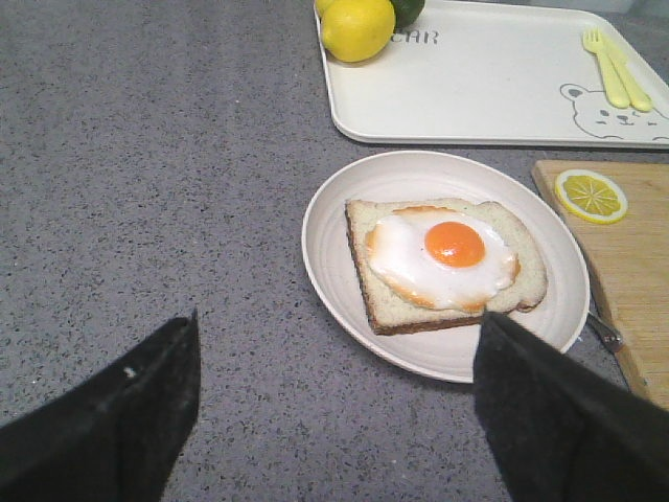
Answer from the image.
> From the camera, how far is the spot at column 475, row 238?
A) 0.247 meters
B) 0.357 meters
B
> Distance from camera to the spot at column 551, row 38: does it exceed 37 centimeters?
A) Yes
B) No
A
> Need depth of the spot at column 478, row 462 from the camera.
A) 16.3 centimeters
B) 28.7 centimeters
B
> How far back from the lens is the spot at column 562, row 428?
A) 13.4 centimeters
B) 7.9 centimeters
B
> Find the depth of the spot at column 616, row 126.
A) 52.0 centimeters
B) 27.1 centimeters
A
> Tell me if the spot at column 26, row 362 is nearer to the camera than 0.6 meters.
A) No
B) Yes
B
